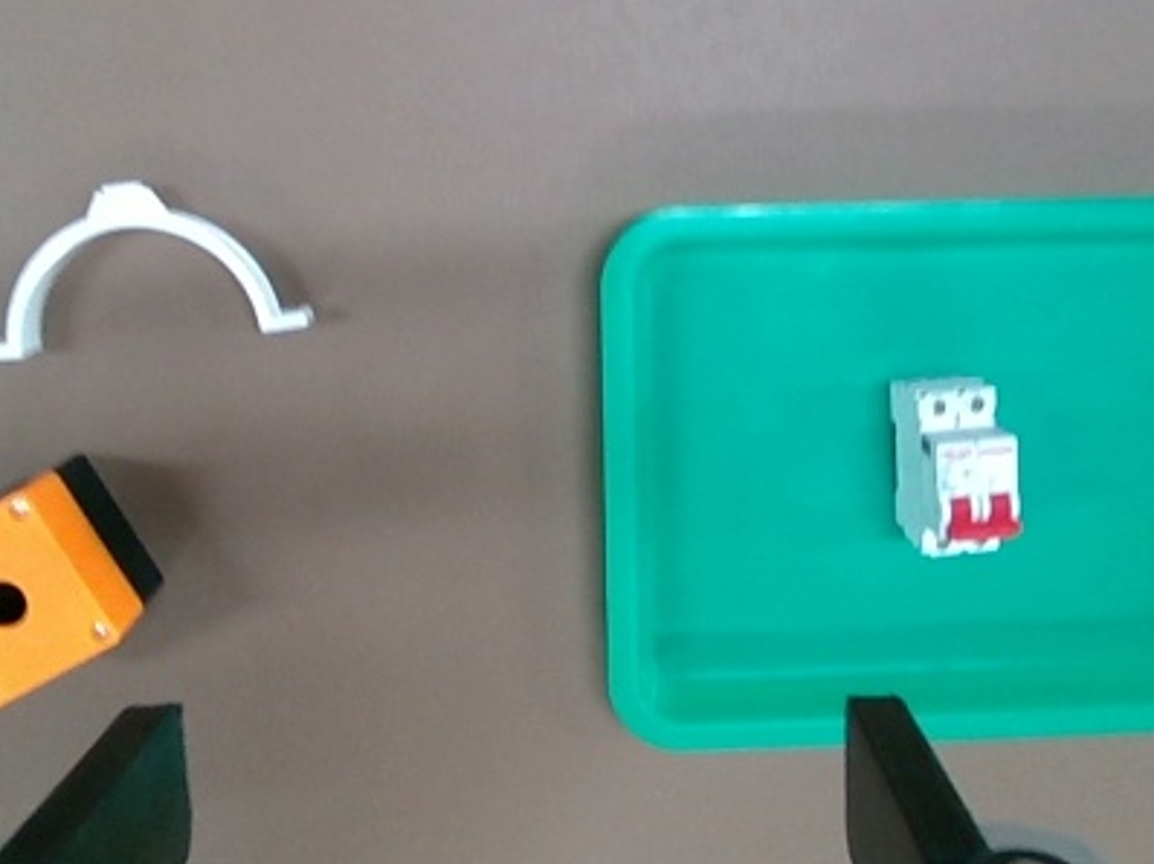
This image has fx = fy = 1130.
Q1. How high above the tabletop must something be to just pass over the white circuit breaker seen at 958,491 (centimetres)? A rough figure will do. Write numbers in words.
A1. seven centimetres

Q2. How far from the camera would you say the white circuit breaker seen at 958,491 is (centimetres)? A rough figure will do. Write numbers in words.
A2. forty-nine centimetres

